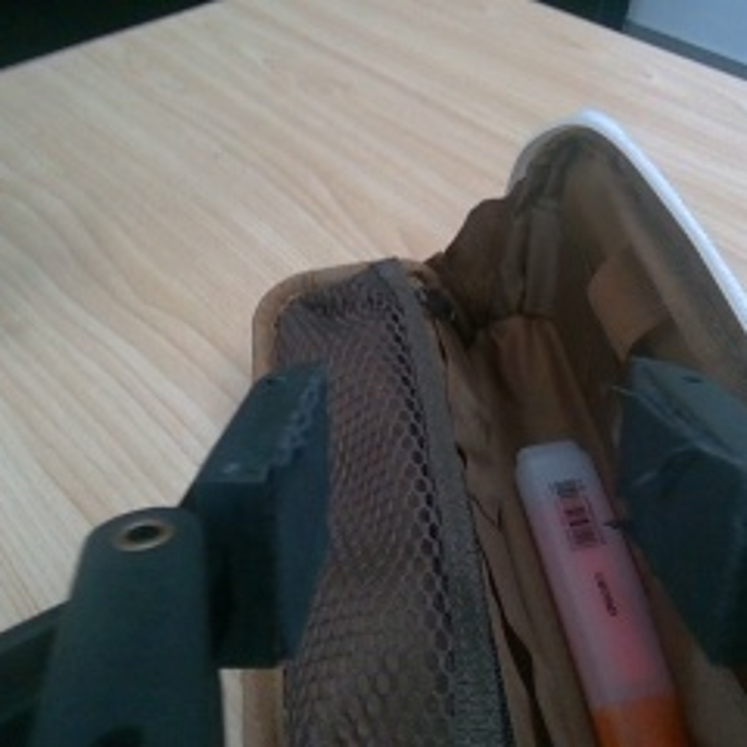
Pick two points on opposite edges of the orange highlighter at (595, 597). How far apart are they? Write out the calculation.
Physical span ≈ 2.5 cm
Edge pixels: (557, 610), (640, 584)
Span in the image = √((640 - 557)² + (610 - 584)²) = 87 px
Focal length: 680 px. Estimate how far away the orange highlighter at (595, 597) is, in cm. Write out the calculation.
Distance = focal length · physical span / span in the image = 680 · 2.5 / 87 = 19.5 cm
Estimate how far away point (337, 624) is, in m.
0.147
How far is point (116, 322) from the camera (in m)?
0.283
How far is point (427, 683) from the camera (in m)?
0.137
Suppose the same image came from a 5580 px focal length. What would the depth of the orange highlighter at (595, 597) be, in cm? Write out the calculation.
Distance = focal length · physical span / span in the image = 5580 · 2.5 / 87 = 160.3 cm
